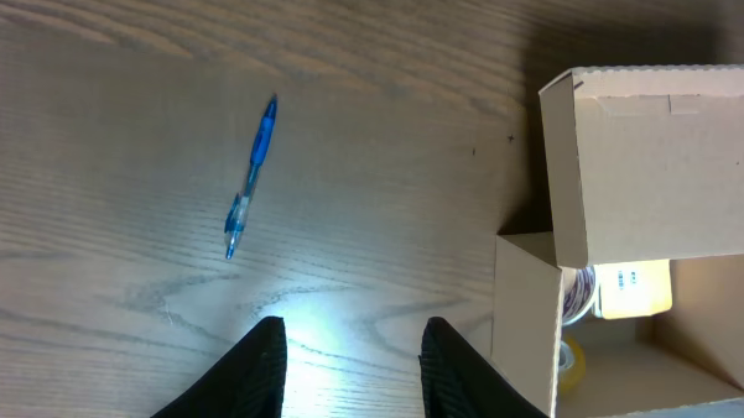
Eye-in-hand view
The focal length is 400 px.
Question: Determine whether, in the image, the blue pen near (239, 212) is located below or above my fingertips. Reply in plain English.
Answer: The blue pen near (239, 212) appears above the fingertips in the image.

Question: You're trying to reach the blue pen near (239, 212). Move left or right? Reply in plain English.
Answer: The blue pen near (239, 212) lies to the gripper's left.

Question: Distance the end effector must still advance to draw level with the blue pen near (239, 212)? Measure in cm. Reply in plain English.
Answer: The approach depth from the fingertips to the blue pen near (239, 212) is about 23.8 cm.

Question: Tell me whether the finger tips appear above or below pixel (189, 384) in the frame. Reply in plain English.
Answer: The finger tips appear above pixel (189, 384) in the frame.

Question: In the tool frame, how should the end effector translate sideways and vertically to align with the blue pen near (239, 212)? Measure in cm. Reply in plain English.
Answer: To line the gripper up with the blue pen near (239, 212) in its own frame, it should move 9.6 cm left and 9.5 cm down.

